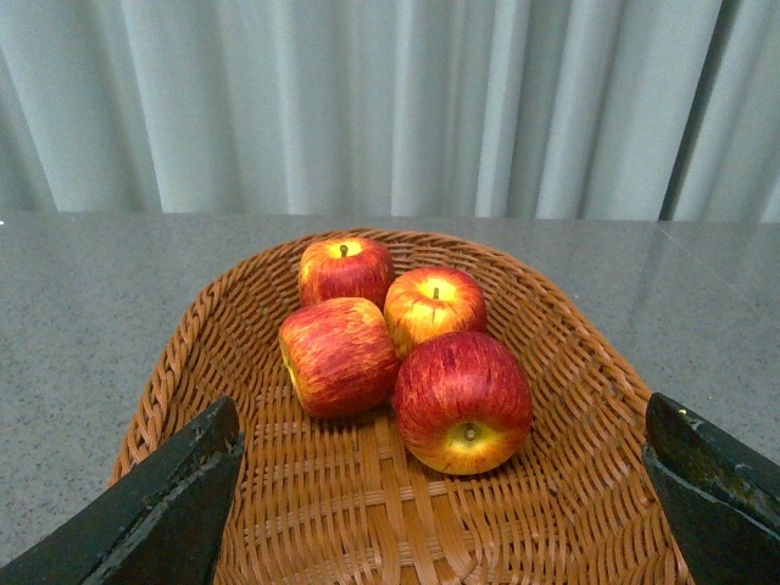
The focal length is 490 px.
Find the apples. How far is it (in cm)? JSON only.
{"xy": [464, 399], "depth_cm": 22.1}
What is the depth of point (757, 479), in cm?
7.4
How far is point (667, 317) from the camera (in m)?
0.419
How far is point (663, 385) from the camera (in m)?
0.339
